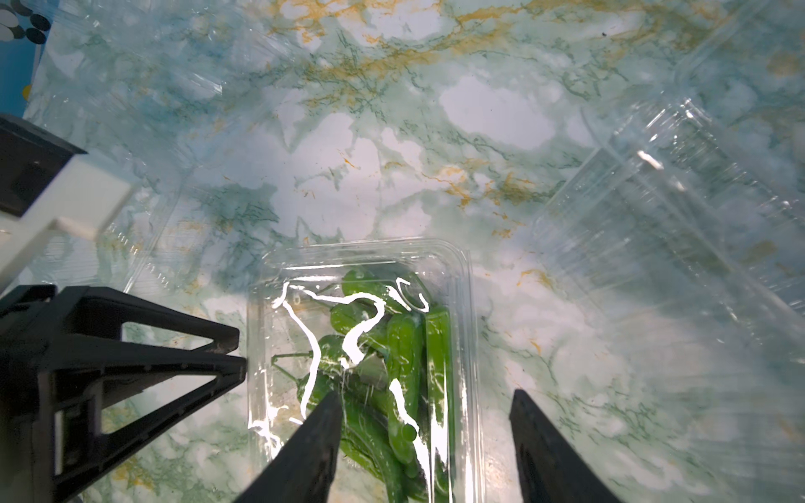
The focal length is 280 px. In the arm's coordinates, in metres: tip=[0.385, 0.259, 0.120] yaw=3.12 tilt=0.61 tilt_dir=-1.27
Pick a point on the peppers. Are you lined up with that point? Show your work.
Peppers: pixel (405, 348)
Where the gripper would land if lowered straight down: (447, 348)
Gap right in the image ≈ -0.025 m
Gap up in the image ≈ 0.000 m
Image right, in the arm's axes = (cos(yaw), sin(yaw)) = (cos(3.12), sin(3.12)) = (-1.000, 0.022)
Image up, in the arm's axes = (-sin(yaw), cos(yaw)) = (-0.022, -1.000)
Move = gap right × image right + gap up × image up = -0.025 × (-1.000, 0.022) + 0.000 × (-0.022, -1.000) = (0.025, -0.001) m
New position = tip + move = (0.385, 0.259) + (0.025, -0.001) = (0.410, 0.258) m
Length of the move = √(0.025² + (-0.001)²) = 0.025 m
Lined up (within 0.02 m)? 0.025 ≥ 0.02, so no
